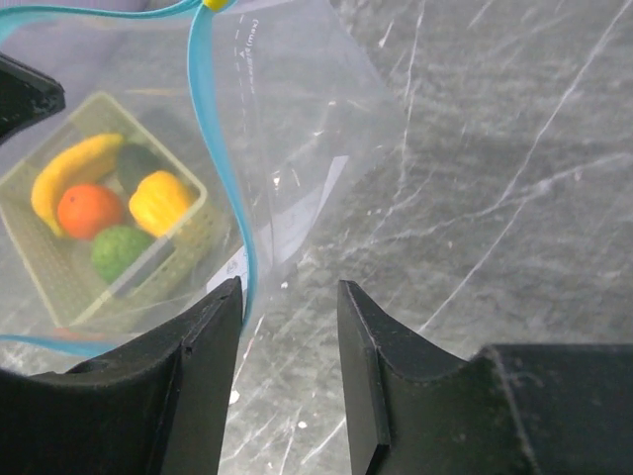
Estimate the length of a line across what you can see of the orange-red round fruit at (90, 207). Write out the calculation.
Actual size ≈ 7.6 cm
Opposite edges: (60, 224), (115, 195)
Size in the image = sqrt((115 - 60)^2 + (224 - 195)^2) = 62 px
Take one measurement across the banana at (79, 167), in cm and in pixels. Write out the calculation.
Actual size ≈ 14.1 cm
Opposite edges: (41, 219), (104, 134)
Size in the image = sqrt((104 - 41)^2 + (219 - 134)^2) = 106 px
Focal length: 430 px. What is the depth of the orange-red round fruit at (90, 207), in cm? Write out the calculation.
Distance from the camera = focal length * actual size / size in the image = 430 * 7.6 / 62 = 52.7 cm
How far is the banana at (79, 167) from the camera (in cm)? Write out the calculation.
Distance from the camera = focal length * actual size / size in the image = 430 * 14.1 / 106 = 57.2 cm
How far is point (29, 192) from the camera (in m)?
0.589
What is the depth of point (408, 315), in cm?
41.4
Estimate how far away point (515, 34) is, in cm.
51.6
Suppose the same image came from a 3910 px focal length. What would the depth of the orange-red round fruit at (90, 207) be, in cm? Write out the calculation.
Distance from the camera = focal length * actual size / size in the image = 3910 * 7.6 / 62 = 479.3 cm
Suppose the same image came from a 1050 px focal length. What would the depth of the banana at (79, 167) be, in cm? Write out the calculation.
Distance from the camera = focal length * actual size / size in the image = 1050 * 14.1 / 106 = 139.7 cm
